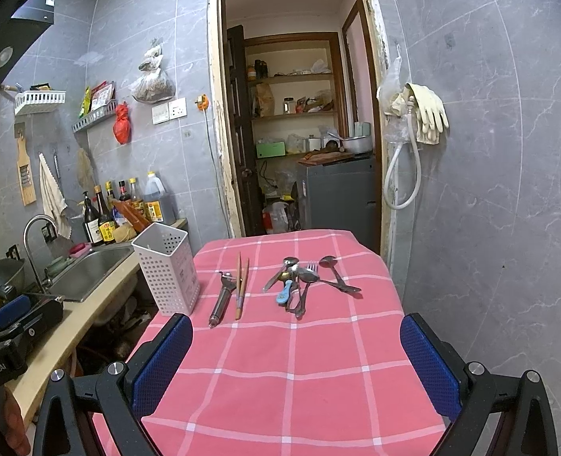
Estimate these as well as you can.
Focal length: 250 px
> The metal peeler seen at (222, 298) or the pink checked table seen at (293, 375): which one is nearer the camera?
The pink checked table
> What's the camera's distance to the white perforated utensil holder seen at (167, 270)?
About 40.6 cm
> whats closer to the camera the small blue-handled spoon seen at (286, 292) or the spot at pixel (391, 387)
The spot at pixel (391, 387)
